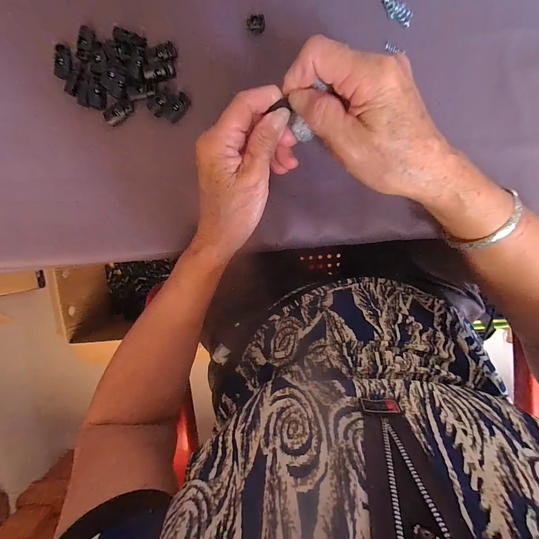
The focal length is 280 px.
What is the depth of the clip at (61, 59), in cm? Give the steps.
Edge pixels: (62, 43), (62, 80)
Actual size ≈ 3.5 cm
Size in pixels = 80 - 43 = 37 px
Distance = focal length × actual size / size in pixels = 280 × 3.5 / 37 = 26.5 cm
